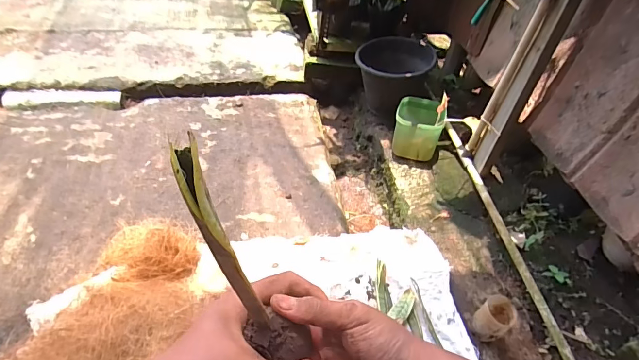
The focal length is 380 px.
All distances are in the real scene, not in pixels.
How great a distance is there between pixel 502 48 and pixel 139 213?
115.3 cm

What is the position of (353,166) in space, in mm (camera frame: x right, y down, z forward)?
(130, -52, 1476)

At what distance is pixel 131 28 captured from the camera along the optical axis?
1.83 m

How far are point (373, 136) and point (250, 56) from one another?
694 millimetres

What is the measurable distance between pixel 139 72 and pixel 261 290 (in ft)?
5.07

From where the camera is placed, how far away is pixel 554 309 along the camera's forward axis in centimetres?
95.9

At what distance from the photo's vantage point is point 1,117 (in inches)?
53.15

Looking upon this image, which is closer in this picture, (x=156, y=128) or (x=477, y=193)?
(x=477, y=193)

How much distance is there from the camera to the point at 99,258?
0.92m

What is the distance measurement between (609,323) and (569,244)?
0.22 meters

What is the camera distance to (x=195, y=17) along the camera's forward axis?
6.450 feet

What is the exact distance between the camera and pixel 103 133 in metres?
1.29

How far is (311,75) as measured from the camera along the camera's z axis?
1607 mm

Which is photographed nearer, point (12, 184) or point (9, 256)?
point (9, 256)

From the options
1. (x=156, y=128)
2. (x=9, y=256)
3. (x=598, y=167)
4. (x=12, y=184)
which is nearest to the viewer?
(x=598, y=167)

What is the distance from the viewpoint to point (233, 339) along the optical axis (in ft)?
0.94

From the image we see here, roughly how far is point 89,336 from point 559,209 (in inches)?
47.37

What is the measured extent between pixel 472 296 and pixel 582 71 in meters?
0.58

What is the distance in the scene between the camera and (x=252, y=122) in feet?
4.55

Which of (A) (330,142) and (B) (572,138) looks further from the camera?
(A) (330,142)

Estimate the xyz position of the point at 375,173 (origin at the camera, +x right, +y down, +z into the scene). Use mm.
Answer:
(206, -25, 1425)

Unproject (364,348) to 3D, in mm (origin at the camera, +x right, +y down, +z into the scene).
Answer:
(35, 131, 299)

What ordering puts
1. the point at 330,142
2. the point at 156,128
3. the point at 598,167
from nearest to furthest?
the point at 598,167 < the point at 156,128 < the point at 330,142
